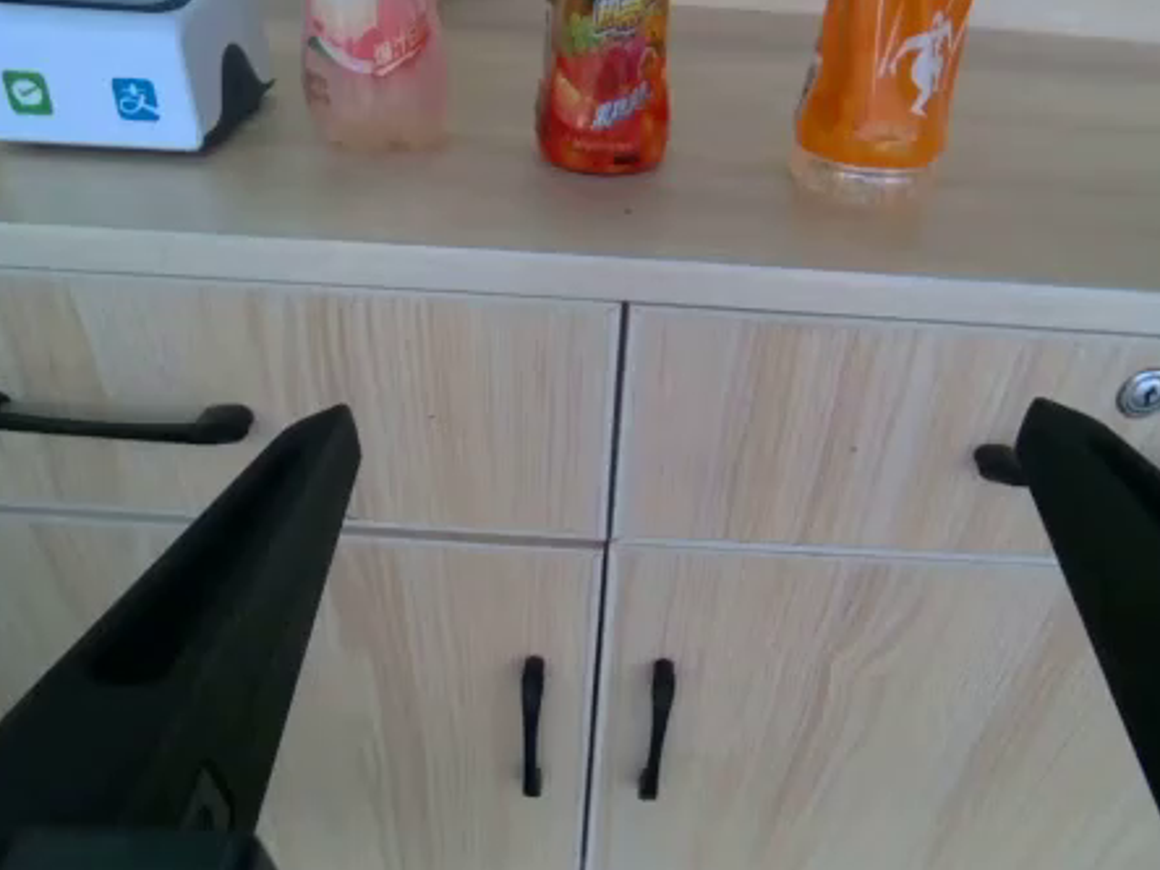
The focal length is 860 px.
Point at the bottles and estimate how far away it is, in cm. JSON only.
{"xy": [604, 74], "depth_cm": 33.0}
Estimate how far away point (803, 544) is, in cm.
38.2
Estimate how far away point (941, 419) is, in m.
0.333
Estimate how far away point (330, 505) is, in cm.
11.4
